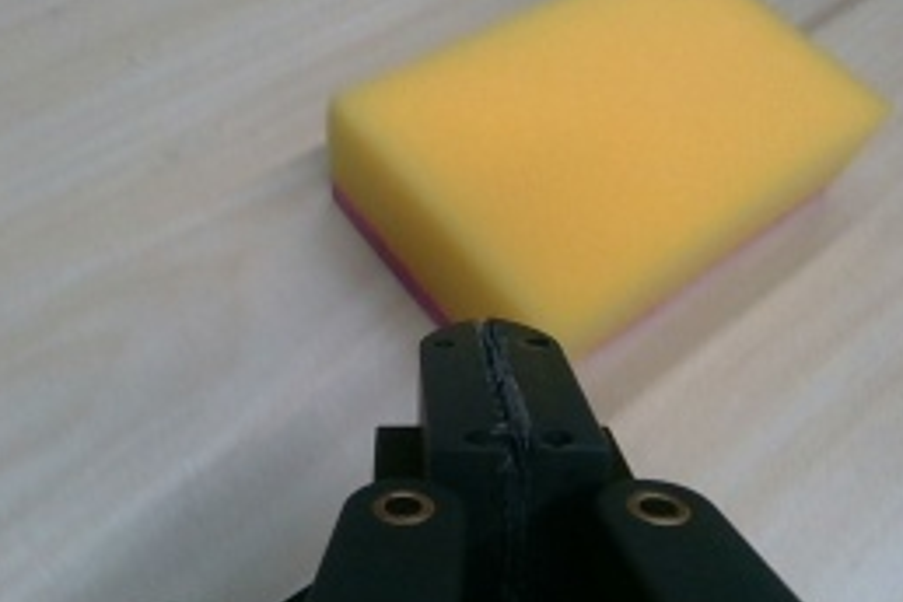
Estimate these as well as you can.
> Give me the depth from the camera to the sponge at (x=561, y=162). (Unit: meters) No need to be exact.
0.15 m
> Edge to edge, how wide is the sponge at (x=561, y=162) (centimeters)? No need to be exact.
7 cm
